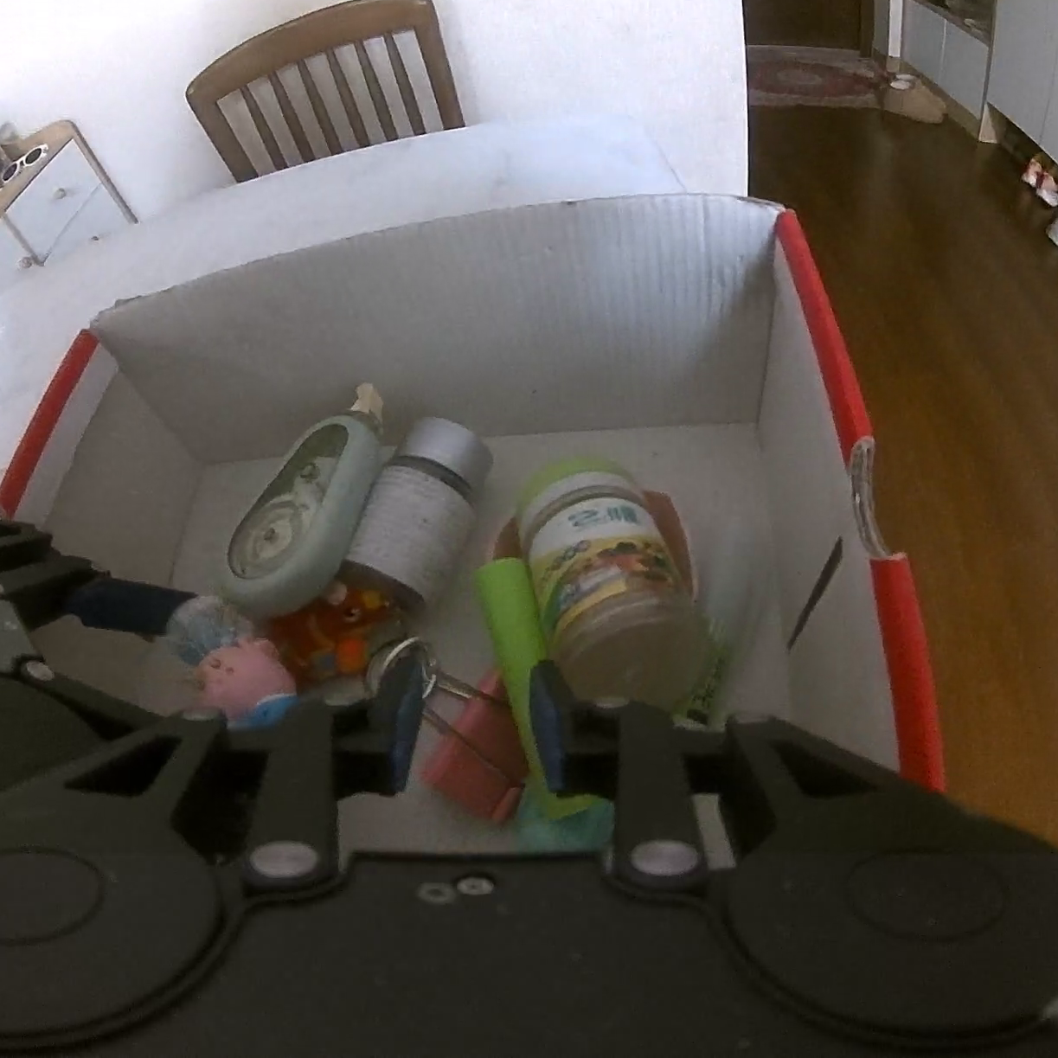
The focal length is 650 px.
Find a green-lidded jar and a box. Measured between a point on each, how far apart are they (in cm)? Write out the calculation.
Green-lidded jar: pixel (618, 614), depth ≈ 15.7 cm
Box: pixel (666, 333), depth ≈ 22.0 cm
Gap across the image ≈ 9.8 cm
Depth gap = 22.0 - 15.7 = 6.3 cm
Total distance = √(gap across the image² + depth gap²) = √(9.8² + 6.3²) = 11.7 cm
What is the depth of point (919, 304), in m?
1.178
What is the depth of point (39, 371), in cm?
44.2
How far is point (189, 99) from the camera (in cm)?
84.2
